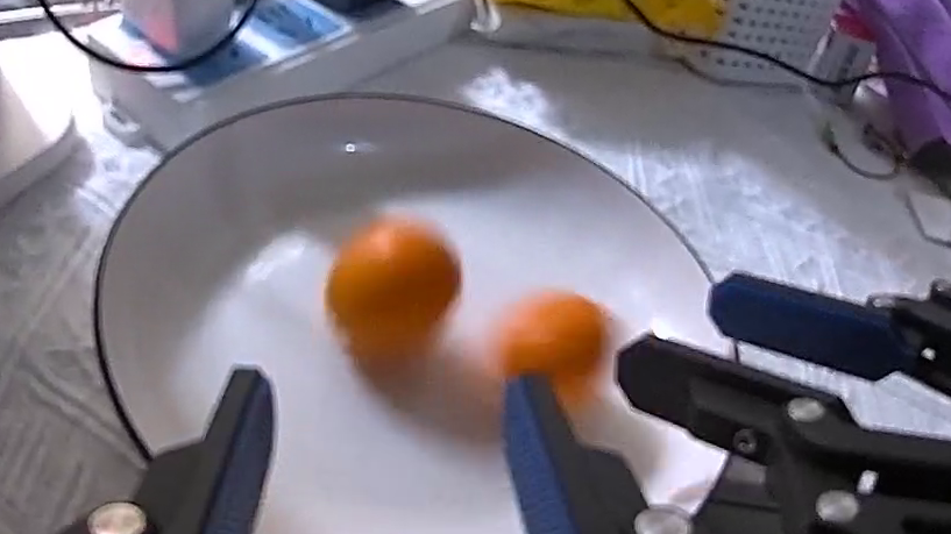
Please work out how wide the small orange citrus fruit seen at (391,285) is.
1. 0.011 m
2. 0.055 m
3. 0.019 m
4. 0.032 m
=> 4.
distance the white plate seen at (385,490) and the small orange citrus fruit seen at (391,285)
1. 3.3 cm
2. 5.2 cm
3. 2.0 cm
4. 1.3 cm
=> 2.
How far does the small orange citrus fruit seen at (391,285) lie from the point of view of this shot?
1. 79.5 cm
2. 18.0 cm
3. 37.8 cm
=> 2.
